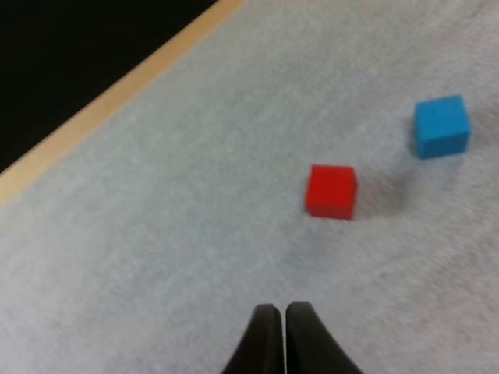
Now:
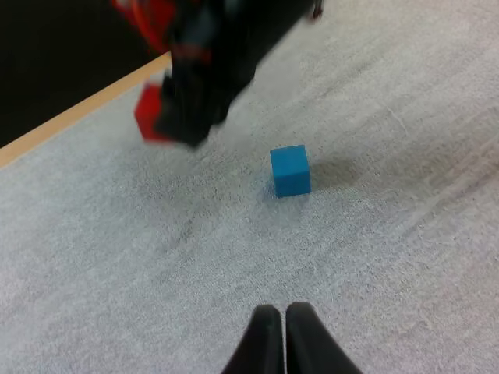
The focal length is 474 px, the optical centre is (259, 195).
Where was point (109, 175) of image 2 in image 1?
[216, 133]
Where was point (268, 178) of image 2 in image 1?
[407, 134]
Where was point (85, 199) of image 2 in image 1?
[193, 162]
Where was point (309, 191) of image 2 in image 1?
[463, 150]
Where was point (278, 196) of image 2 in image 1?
[422, 158]
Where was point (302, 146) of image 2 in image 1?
[458, 97]
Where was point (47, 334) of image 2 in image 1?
[175, 319]
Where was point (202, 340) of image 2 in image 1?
[345, 336]
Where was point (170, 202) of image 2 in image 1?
[289, 167]
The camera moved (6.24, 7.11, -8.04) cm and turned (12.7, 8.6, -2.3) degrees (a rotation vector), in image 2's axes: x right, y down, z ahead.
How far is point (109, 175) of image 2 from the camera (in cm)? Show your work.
Same point in image 1: (216, 133)
Lens distortion: small
Without the rotation = (216, 133) rotated by (-12.7, -8.6, 2.3) degrees = (143, 235)
Parallax in y = 235 - 175 = 60 px
Pixels from centre = 235 - 195 = 40 px
Depth = (focal length × move down - pixels from centre × move ahead) / parallax = (474 × 7.11 - 40 × (-8.04)) / 60 = (3370.14 - (-321.6)) / 60 = 3691.74 / 60 = 61.5 cm
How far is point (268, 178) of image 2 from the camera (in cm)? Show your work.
Same point in image 1: (407, 134)
Lens distortion: small
Without the rotation = (407, 134) rotated by (-12.7, -8.6, 2.3) degrees = (332, 244)
Parallax in y = 244 - 178 = 66 px
Pixels from centre = 244 - 195 = 49 px
Depth = (focal length × move down - pixels from centre × move ahead) / parallax = (474 × 7.11 - 49 × (-8.04)) / 66 = (3370.14 - (-393.96)) / 66 = 3764.1 / 66 = 57.0 cm
